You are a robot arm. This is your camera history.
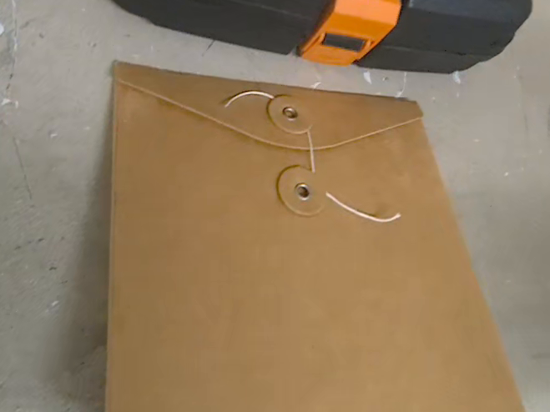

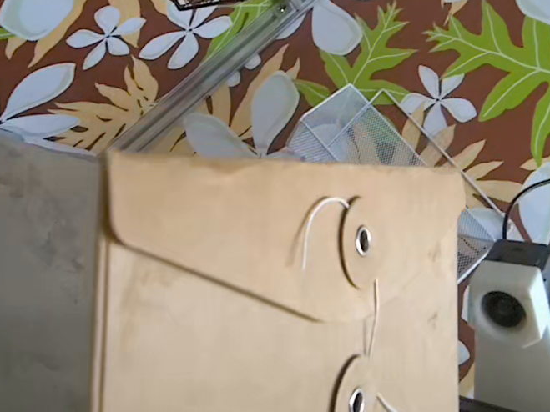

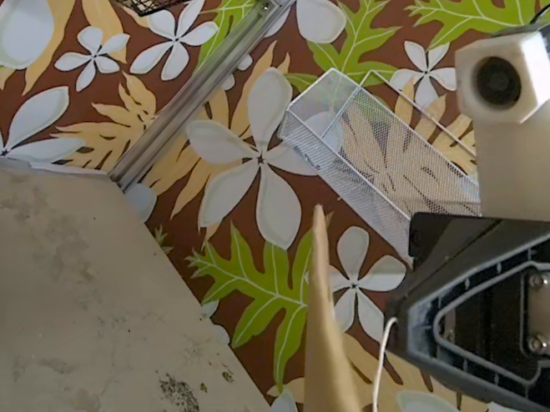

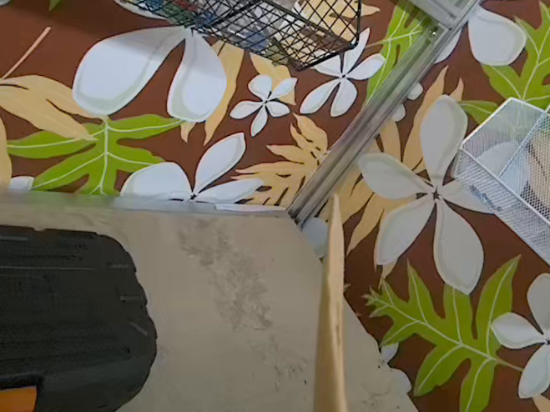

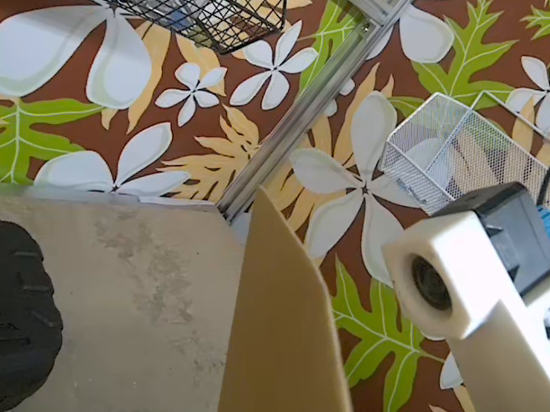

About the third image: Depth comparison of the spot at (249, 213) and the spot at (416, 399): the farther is the spot at (249, 213).
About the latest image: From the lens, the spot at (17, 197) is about 603 millimeters away.
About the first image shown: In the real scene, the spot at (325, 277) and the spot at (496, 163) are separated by 149 millimeters, point to point.
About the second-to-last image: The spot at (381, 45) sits 747 millimeters from the camera.
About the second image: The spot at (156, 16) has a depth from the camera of 698 millimeters.
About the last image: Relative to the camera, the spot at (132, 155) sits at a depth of 714 millimeters.
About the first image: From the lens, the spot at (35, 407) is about 212 millimeters away.
